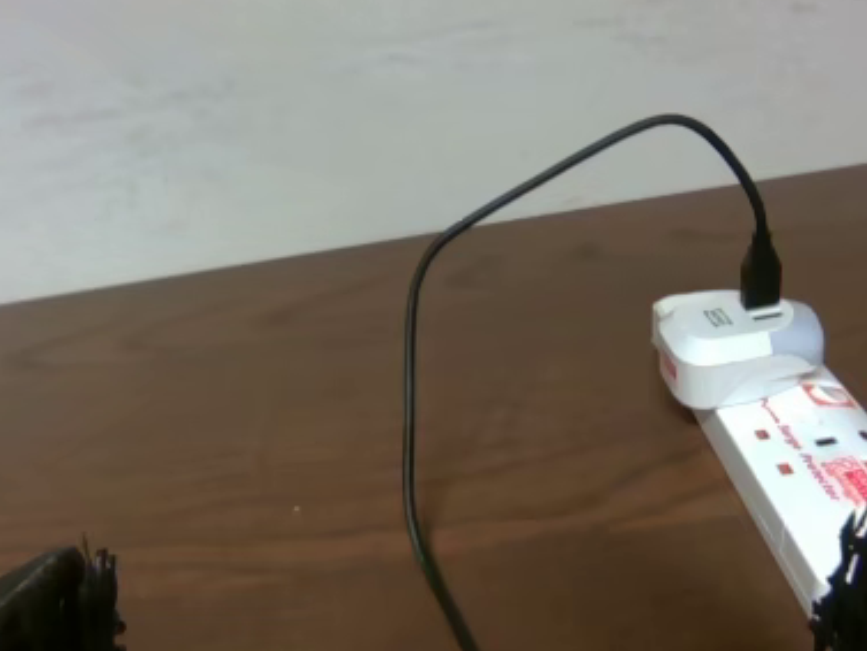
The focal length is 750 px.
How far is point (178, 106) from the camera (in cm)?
56.3
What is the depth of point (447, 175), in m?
0.60
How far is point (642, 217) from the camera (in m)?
0.58
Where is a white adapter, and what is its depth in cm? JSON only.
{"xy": [734, 353], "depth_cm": 34.1}
